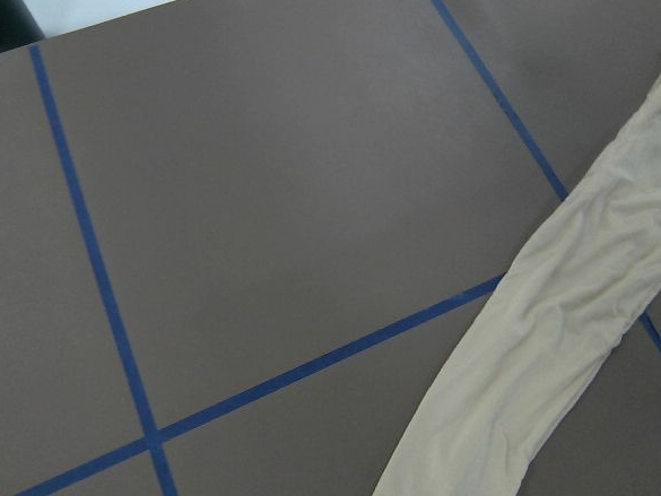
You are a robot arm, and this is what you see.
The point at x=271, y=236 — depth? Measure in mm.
Depth: 454 mm.
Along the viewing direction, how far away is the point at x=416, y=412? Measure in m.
It's roughly 0.409 m from the lens.
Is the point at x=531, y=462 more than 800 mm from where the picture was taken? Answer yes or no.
no
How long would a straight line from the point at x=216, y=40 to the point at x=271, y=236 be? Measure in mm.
Straight line: 218 mm.
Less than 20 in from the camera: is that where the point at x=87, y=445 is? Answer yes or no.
yes
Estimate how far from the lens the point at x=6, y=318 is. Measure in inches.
Its depth is about 16.5 in.
